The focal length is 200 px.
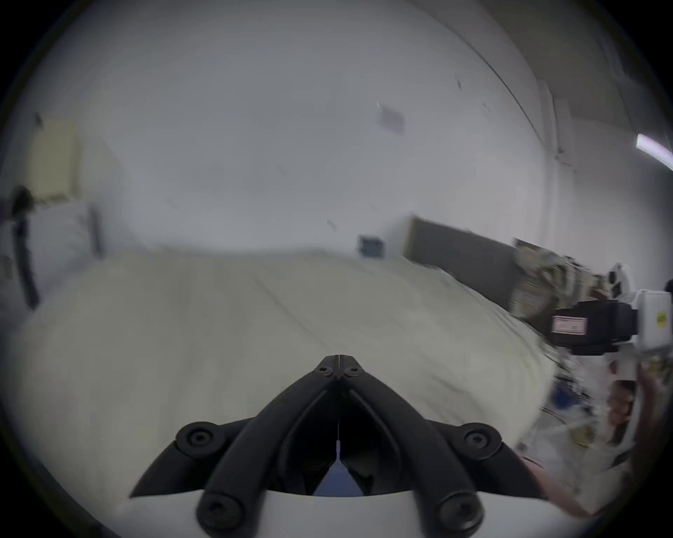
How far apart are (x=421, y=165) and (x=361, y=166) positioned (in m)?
0.513

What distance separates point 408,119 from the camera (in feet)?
3.732

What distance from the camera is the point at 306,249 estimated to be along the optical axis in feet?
3.943

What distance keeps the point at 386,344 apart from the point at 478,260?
75.1 centimetres

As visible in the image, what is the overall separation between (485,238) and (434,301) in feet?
1.520

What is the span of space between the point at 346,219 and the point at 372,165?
403 millimetres

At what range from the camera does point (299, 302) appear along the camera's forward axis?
0.681m

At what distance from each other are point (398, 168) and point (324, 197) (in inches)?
23.07

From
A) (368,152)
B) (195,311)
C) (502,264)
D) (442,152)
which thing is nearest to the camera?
(195,311)

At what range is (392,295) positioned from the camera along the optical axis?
810 millimetres

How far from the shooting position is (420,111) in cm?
113.8

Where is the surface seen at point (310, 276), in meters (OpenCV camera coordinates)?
(-0.127, 0.034, 0.930)

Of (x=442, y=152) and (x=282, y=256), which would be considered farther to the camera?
(x=442, y=152)

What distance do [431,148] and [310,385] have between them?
1727 millimetres

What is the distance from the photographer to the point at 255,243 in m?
1.086

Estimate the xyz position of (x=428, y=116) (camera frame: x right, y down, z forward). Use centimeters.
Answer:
(73.0, -121.9, 117.3)

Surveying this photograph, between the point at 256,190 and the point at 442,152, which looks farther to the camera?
the point at 442,152

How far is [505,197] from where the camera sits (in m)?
1.790

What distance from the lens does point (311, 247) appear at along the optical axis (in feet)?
3.962

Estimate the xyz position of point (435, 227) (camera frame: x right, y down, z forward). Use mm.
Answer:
(649, -278, 1203)

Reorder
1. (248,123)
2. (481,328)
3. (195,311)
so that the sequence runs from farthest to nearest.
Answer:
(248,123) > (481,328) > (195,311)

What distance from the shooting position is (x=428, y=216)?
144.0cm

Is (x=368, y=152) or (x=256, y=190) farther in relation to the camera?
(x=368, y=152)
